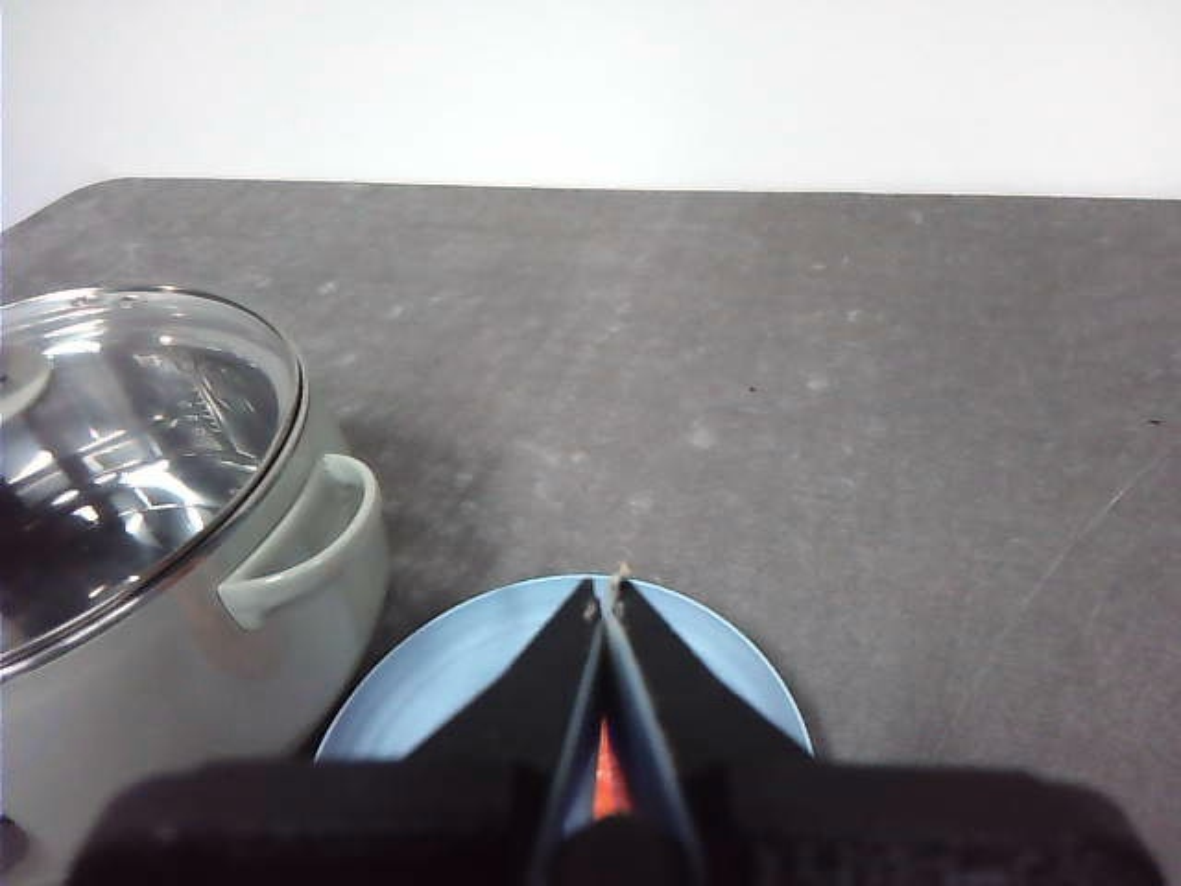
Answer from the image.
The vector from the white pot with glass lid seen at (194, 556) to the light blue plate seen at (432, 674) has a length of 137 millimetres.
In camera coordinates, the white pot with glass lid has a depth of 282 millimetres.
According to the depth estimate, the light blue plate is 386 millimetres from the camera.
